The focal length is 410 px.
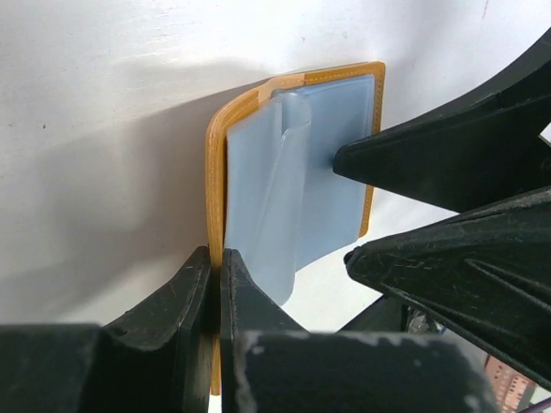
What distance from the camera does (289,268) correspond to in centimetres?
20.6

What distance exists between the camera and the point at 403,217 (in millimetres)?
323

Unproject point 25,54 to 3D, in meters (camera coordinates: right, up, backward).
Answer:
(-0.070, 0.042, -0.106)

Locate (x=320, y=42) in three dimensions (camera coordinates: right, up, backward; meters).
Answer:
(0.020, 0.076, -0.192)

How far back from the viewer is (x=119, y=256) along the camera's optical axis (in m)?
0.149

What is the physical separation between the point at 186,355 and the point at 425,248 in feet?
0.306

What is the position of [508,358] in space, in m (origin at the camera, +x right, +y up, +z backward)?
(0.076, -0.050, -0.141)

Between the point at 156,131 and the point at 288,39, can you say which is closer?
the point at 156,131

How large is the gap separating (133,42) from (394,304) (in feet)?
1.050

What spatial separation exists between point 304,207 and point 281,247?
0.082ft

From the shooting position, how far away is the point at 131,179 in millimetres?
143

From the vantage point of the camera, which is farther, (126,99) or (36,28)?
(126,99)

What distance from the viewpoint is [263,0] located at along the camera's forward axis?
0.160 m

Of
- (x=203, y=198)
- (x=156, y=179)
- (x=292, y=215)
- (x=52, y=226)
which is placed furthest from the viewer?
(x=292, y=215)

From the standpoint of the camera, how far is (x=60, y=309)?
5.44 inches

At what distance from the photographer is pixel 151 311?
0.274 feet

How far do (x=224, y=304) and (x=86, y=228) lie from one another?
0.073 meters

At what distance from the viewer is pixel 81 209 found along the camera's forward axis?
0.132 m

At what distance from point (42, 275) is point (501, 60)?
0.382 m

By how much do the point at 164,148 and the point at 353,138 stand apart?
0.108 meters

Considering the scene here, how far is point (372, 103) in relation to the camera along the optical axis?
0.221 metres

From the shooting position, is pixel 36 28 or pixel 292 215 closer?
pixel 36 28

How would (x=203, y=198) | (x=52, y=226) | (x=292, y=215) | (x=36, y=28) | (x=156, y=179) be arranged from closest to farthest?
(x=36, y=28)
(x=52, y=226)
(x=156, y=179)
(x=203, y=198)
(x=292, y=215)
